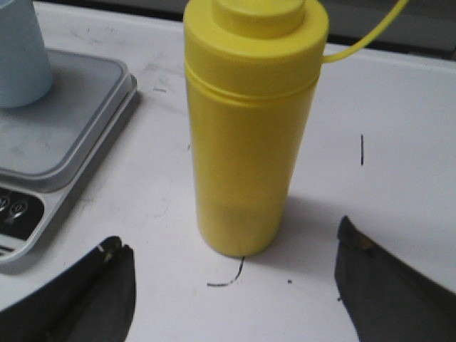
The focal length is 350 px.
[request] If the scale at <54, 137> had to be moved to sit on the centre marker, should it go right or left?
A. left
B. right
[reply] B
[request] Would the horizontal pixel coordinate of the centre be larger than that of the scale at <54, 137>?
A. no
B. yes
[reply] B
